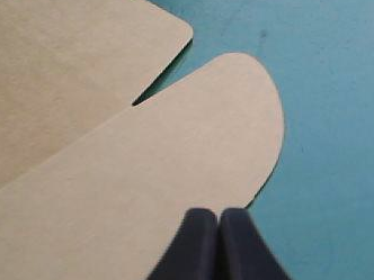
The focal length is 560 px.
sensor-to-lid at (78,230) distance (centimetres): 26.2
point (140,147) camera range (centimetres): 29.6
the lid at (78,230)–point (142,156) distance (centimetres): 5.2
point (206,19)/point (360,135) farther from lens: point (206,19)
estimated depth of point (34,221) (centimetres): 26.3
